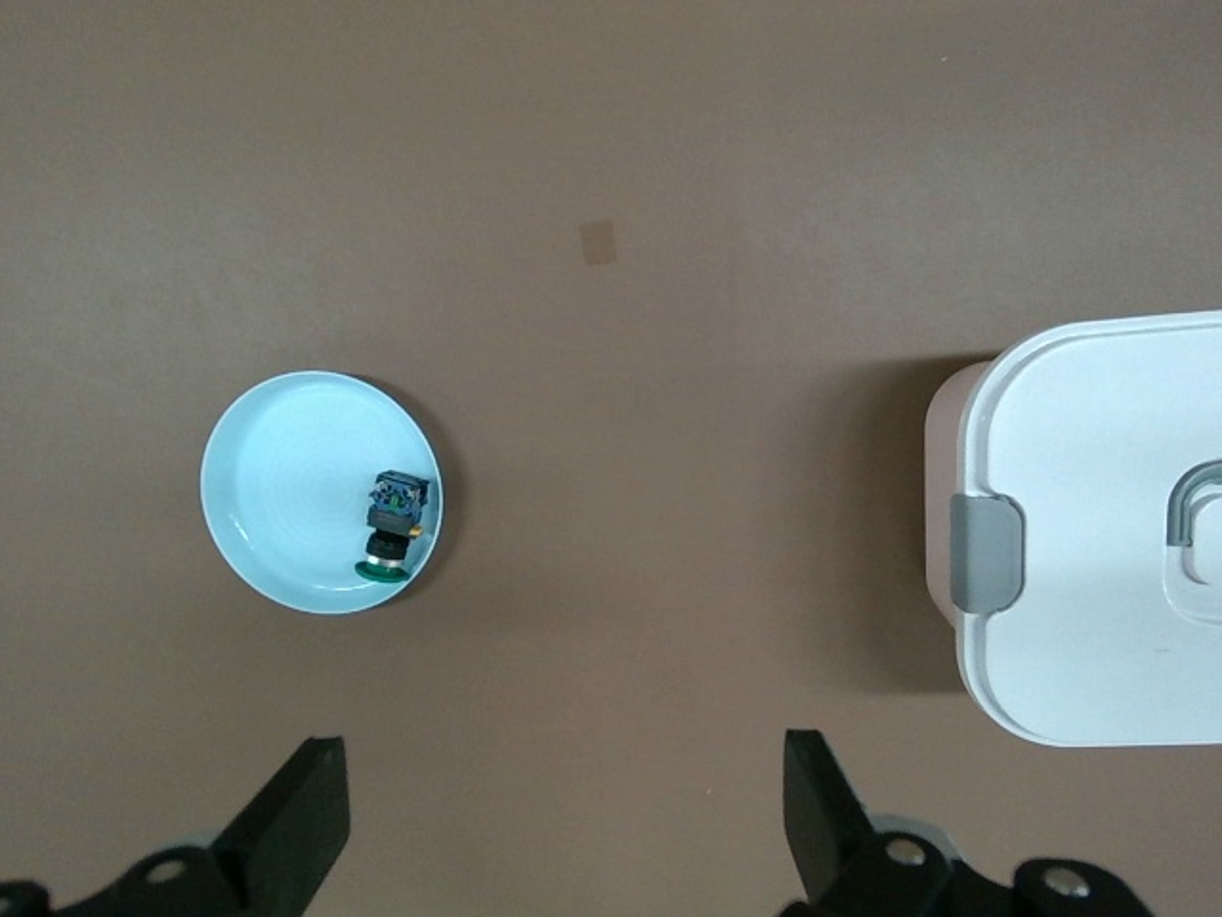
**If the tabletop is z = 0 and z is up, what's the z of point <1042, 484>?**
It's 15.1 cm up.

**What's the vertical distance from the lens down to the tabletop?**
The camera is at 54.8 cm.

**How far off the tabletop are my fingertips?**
The tips are 39.7 cm up.

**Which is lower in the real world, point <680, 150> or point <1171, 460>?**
Point <680, 150> is lower.

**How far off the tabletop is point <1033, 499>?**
Its height is 15.1 cm.

